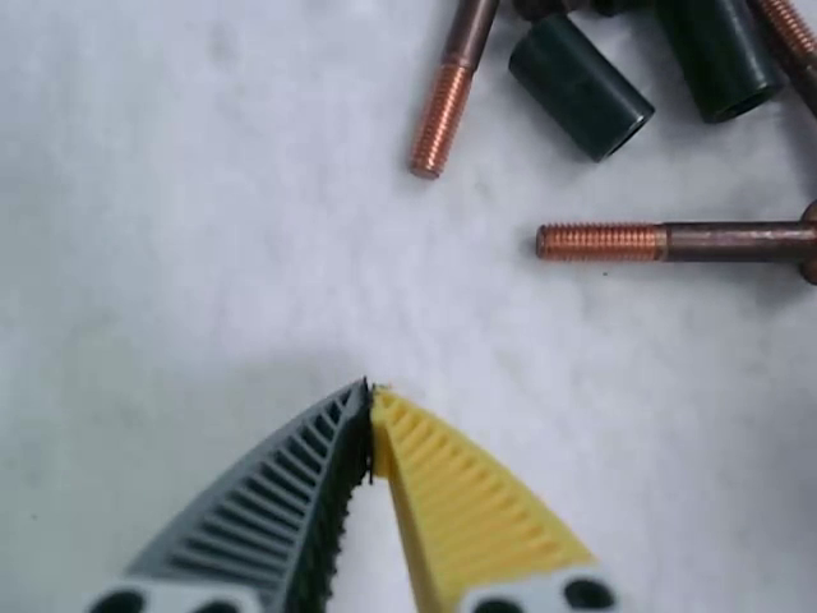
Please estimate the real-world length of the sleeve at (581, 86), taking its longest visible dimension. ~33 mm.
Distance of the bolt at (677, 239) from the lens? ~130 mm.
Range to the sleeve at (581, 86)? ~129 mm.
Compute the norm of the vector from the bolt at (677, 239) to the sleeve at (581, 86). ~40 mm.
